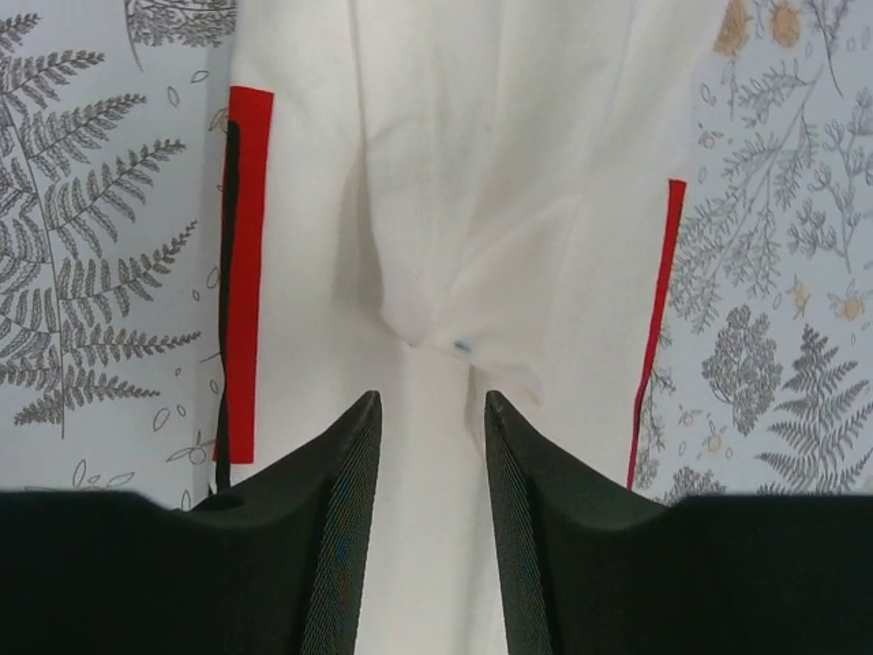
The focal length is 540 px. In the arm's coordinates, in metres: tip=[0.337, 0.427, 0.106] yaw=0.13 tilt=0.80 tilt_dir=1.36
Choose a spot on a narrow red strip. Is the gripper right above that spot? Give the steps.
Narrow red strip: pixel (250, 109)
Spot straight below the gripper: (368, 353)
Offset right in the image ≈ -0.045 m
Offset up in the image ≈ 0.091 m
Image right, in the arm's axes = (cos(yaw), sin(yaw)) = (cos(0.13), sin(0.13)) = (0.992, 0.130)
Image up, in the arm's axes = (-sin(yaw), cos(yaw)) = (-0.130, 0.992)
Move = offset right · image right + offset up · image up = -0.045 · (0.992, 0.130) + 0.091 · (-0.130, 0.992) = (-0.056, 0.084) m
Goal = tip + move = (0.337, 0.427) + (-0.056, 0.084) = (0.281, 0.511) m
Length of the move = √((-0.056)² + 0.084²) = 0.101 m
Lined up (within 0.02 m)? 0.101 ≥ 0.02, so no
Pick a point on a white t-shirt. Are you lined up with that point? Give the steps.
White t-shirt: pixel (471, 160)
Spot straight below the gripper: (368, 353)
Offset right in the image ≈ 0.033 m
Offset up in the image ≈ 0.077 m
Image right, in the arm's axes = (cos(yaw), sin(yaw)) = (cos(0.13), sin(0.13)) = (0.992, 0.130)
Image up, in the arm's axes = (-sin(yaw), cos(yaw)) = (-0.130, 0.992)
Move = offset right · image right + offset up · image up = 0.033 · (0.992, 0.130) + 0.077 · (-0.130, 0.992) = (0.023, 0.081) m
Goal = tip + move = (0.337, 0.427) + (0.023, 0.081) = (0.360, 0.508) m
Length of the move = √(0.023² + 0.081²) = 0.084 m
Lined up (within 0.02 m)? 0.084 ≥ 0.02, so no
